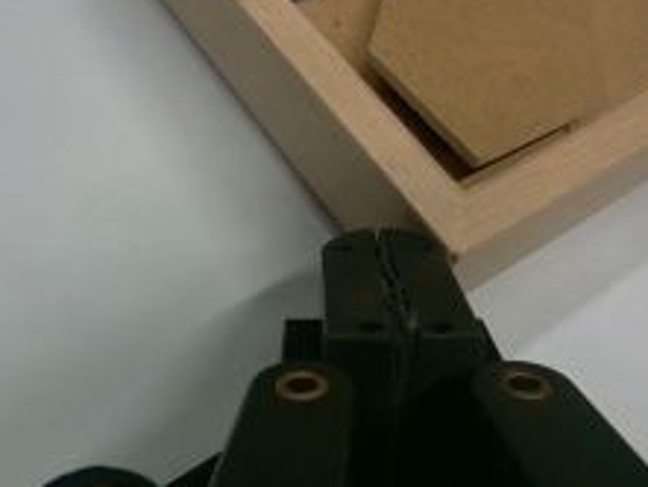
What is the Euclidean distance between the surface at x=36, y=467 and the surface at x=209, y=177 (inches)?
2.5
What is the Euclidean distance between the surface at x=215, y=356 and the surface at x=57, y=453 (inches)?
1.2
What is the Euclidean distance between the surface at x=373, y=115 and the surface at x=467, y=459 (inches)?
2.1
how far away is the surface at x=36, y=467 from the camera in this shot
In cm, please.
10.1
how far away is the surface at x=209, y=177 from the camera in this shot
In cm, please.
13.3
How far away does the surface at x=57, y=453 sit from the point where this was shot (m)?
0.102
